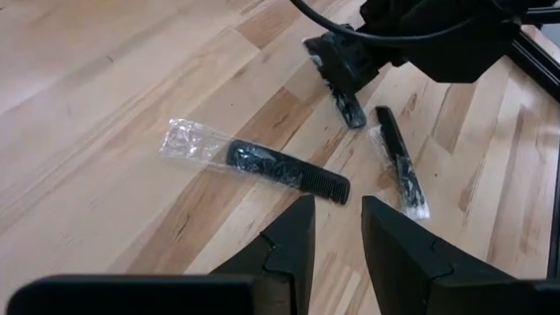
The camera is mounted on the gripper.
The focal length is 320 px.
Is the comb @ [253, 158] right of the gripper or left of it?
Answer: left
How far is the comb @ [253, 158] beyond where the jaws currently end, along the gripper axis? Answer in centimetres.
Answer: about 18.9cm
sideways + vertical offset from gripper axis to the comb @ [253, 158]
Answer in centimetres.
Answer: left: 6.2cm / down: 5.0cm
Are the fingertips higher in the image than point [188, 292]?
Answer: yes
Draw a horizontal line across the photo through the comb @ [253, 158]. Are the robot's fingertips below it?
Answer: yes
